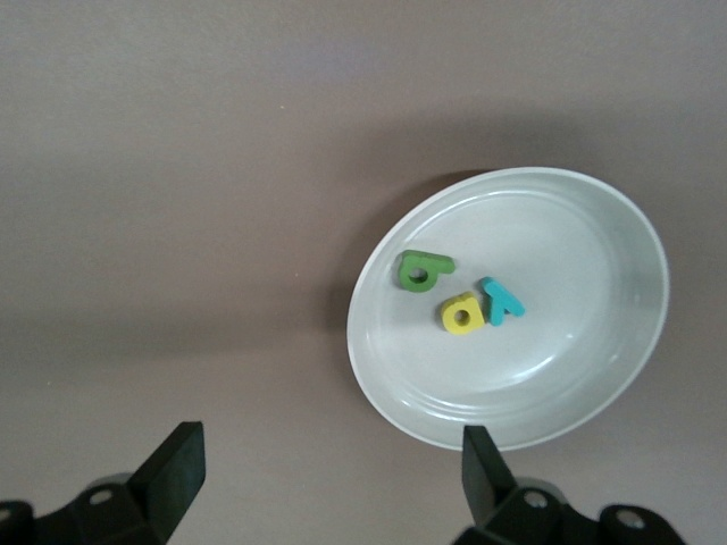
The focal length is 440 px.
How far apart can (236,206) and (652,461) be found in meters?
0.379

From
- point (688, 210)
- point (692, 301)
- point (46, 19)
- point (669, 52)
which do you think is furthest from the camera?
point (692, 301)

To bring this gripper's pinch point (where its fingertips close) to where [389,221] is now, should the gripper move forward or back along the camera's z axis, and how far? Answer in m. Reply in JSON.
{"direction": "forward", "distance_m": 0.101}

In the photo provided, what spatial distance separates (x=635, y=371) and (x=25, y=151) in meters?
0.390

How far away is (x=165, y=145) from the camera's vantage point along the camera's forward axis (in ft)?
0.789

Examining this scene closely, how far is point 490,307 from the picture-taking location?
11.14 inches

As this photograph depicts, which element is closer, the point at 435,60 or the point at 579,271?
the point at 435,60

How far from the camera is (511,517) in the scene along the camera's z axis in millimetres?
98

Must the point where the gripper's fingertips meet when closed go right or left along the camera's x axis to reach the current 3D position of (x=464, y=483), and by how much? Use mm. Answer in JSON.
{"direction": "right", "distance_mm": 43}

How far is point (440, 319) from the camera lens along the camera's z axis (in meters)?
0.288

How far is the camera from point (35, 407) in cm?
30.4

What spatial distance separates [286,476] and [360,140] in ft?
0.852

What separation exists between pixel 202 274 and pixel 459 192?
0.162m

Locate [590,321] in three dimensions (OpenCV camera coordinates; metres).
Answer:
(0.150, 0.032, 0.294)

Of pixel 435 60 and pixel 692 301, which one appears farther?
pixel 692 301

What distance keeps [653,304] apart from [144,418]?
35.1cm

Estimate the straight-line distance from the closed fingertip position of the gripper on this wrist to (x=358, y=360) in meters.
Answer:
0.111

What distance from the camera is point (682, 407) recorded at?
0.335 m

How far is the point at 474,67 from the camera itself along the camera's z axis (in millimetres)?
233

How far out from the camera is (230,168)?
24.7 centimetres

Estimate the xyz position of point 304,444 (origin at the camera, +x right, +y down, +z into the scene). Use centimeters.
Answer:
(-4.6, 12.8, 33.1)

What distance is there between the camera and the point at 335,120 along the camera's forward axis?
0.788 feet

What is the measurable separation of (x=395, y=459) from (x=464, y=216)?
19.9 centimetres

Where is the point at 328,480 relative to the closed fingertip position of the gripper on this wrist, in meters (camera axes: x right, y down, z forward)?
(-0.019, 0.104, 0.183)

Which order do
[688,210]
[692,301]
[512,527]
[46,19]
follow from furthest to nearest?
1. [692,301]
2. [688,210]
3. [46,19]
4. [512,527]

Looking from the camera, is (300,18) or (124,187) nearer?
(300,18)

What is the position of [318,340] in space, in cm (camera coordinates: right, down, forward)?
(-3.2, 4.4, 29.5)
